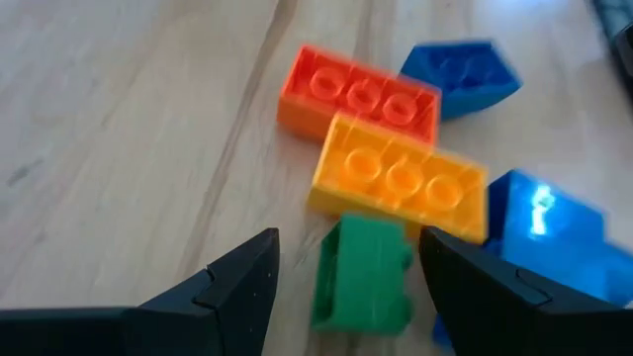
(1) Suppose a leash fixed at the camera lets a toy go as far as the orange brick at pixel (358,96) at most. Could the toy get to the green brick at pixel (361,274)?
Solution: yes
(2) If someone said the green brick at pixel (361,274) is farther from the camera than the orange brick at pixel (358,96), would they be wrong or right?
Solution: wrong
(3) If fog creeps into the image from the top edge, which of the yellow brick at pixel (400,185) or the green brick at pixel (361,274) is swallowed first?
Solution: the yellow brick
